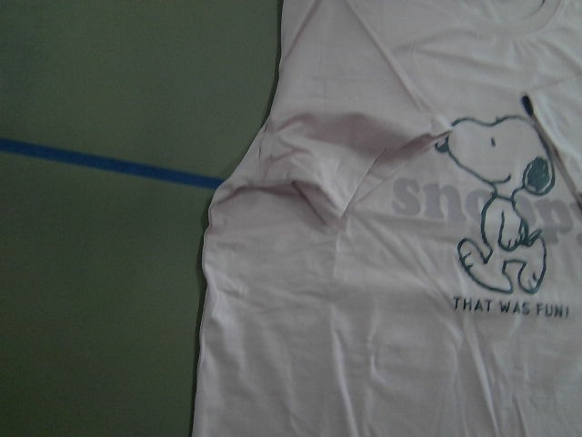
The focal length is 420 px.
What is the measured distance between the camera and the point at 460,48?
1.329 ft

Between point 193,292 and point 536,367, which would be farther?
point 536,367

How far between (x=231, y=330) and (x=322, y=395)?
82mm

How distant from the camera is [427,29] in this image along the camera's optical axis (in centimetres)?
40.2

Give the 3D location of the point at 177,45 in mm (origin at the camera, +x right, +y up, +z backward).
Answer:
(-93, 144, -347)

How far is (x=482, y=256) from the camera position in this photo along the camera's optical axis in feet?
1.180

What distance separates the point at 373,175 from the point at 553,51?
0.826ft

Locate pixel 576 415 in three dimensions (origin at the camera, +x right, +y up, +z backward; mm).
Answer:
(234, -160, -345)

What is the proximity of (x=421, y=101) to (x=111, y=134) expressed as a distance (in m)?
0.264

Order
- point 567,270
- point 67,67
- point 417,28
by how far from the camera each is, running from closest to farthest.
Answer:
point 67,67 < point 567,270 < point 417,28

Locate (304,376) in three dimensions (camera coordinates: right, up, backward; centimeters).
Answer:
(0.9, -11.4, -31.0)

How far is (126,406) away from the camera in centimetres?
28.2

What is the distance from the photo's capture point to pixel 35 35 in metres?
0.325

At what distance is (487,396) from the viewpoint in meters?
0.333

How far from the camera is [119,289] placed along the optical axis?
0.297 m

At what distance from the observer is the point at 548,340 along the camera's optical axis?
354mm

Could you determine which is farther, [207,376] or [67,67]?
[67,67]

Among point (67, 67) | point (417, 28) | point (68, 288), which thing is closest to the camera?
point (68, 288)

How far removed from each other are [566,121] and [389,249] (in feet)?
0.765

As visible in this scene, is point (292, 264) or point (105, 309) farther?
point (292, 264)

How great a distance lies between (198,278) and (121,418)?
0.104 meters

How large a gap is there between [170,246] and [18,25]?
0.687 ft

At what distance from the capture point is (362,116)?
0.366 m
